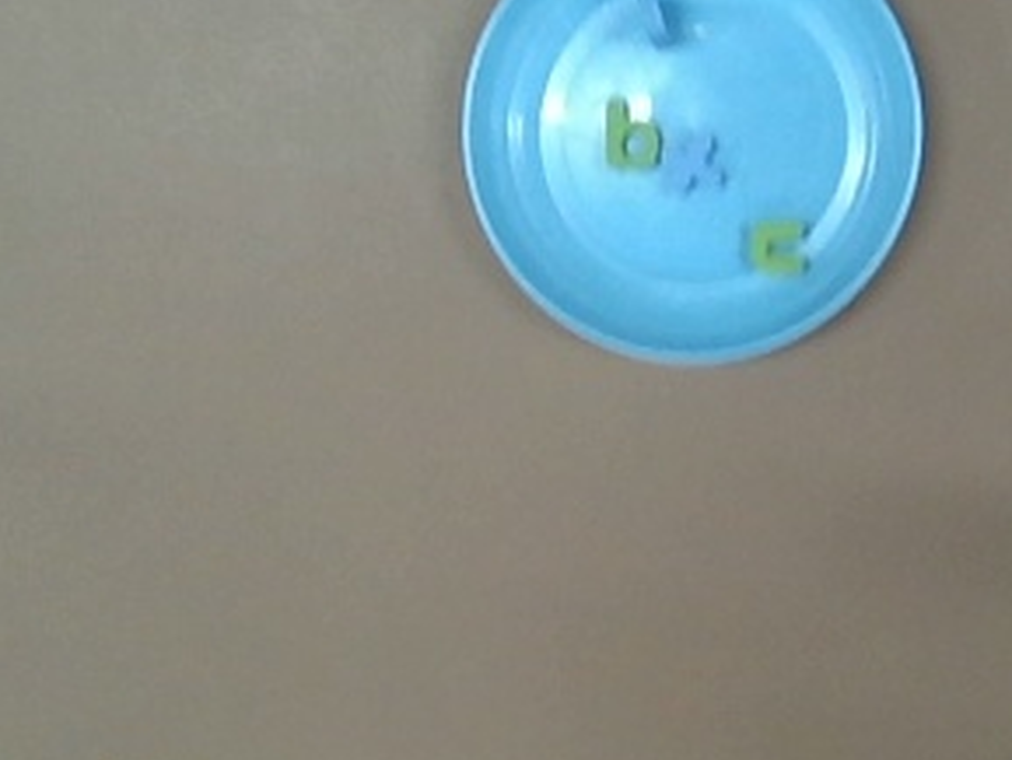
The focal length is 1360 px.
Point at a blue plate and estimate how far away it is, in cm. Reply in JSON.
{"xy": [695, 103], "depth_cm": 60.8}
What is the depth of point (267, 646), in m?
0.656
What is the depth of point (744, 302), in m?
0.609
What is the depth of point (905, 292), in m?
0.617
